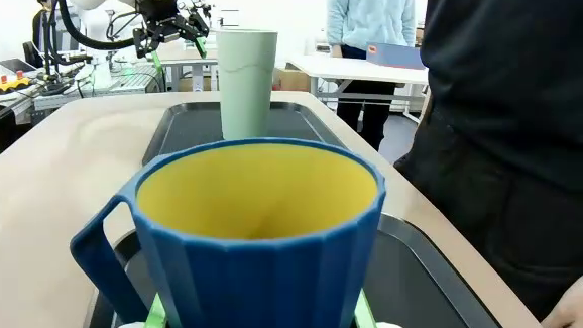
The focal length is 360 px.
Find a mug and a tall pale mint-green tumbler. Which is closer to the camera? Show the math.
Mug: pixel (256, 228), depth: about 13.7 cm
Tall pale mint-green tumbler: pixel (245, 49), depth: about 44.9 cm
Compare the depths: 13.7 < 44.9
Answer: mug
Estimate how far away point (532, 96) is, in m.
0.262
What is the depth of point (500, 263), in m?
0.315
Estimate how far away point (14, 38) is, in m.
2.667
